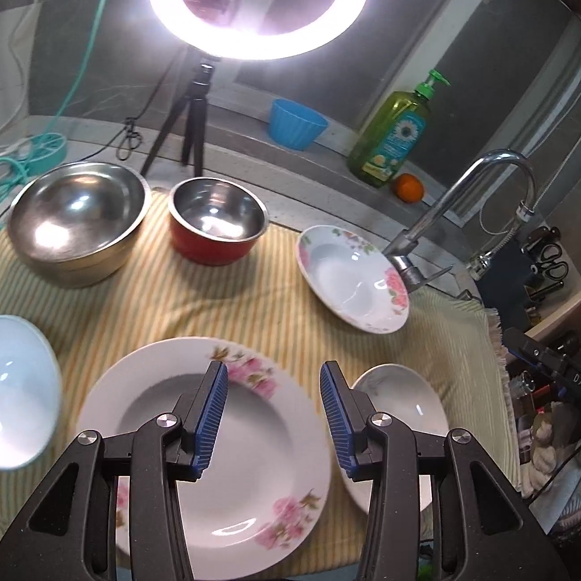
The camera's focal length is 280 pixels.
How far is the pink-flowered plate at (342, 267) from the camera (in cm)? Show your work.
Actual size ≈ 17.8 cm
Opposite edges: (305, 230), (401, 327)
Size in pixels = sqrt((401 - 305)^2 + (327 - 230)^2) = 136 px
Distance from the camera = focal length * actual size / size in pixels = 280 * 17.8 / 136 = 36.6 cm
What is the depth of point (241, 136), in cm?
42.0
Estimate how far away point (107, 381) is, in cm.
16.9
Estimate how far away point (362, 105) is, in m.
0.468
